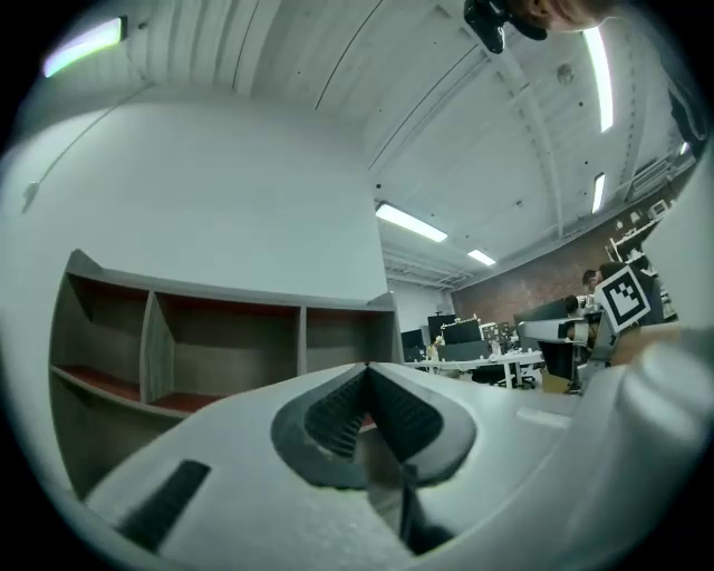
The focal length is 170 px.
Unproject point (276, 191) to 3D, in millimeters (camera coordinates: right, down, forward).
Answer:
(-316, -345, 546)

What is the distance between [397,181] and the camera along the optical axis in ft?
5.858

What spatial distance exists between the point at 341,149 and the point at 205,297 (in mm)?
1086

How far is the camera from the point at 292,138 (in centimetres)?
70.0

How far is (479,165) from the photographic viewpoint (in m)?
1.515

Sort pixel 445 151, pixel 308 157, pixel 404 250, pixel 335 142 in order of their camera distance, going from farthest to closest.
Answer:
pixel 404 250 > pixel 445 151 > pixel 335 142 > pixel 308 157

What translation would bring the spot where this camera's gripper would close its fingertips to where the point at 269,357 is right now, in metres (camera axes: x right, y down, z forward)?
(-0.234, 0.131, 0.258)

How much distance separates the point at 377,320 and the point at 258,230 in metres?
0.472

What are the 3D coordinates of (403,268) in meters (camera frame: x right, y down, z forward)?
(1.003, -0.353, 3.866)

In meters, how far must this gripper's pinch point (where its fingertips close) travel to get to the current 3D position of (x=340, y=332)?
0.402

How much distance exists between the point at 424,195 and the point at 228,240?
2256 mm

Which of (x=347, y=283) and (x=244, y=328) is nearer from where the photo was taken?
(x=244, y=328)

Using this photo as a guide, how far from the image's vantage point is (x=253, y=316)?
0.380 metres

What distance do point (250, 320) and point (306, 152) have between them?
83.8cm

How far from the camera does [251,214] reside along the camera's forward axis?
469 mm

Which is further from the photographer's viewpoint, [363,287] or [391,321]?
[363,287]

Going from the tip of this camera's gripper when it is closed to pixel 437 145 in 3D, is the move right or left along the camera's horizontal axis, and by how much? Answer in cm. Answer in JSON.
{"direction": "right", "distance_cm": 78.4}

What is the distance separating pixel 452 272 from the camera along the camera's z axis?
3.987 meters

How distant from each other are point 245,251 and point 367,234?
47.7 centimetres

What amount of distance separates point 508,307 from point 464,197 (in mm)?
3249

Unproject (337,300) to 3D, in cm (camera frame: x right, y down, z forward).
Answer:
(-7.2, 5.5, 52.3)

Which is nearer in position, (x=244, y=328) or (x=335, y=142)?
(x=244, y=328)

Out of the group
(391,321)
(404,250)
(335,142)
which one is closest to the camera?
(391,321)

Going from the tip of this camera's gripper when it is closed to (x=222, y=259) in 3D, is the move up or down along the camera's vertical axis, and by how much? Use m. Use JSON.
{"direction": "up", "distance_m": 0.119}

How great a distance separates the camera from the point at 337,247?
1.987 feet

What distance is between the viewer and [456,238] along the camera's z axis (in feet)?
9.641

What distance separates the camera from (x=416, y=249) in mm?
3191
